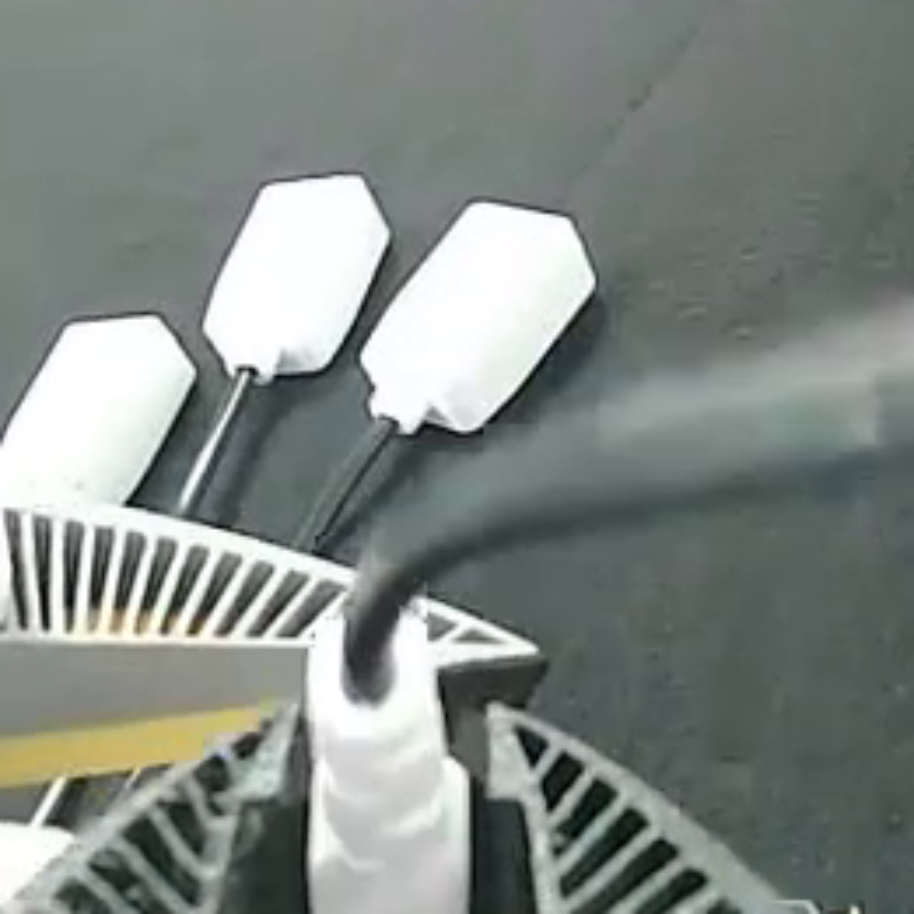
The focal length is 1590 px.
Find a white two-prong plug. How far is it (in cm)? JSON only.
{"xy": [383, 894], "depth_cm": 11.1}
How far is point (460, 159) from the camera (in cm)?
37.3
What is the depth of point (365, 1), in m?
0.441
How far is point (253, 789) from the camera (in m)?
0.113
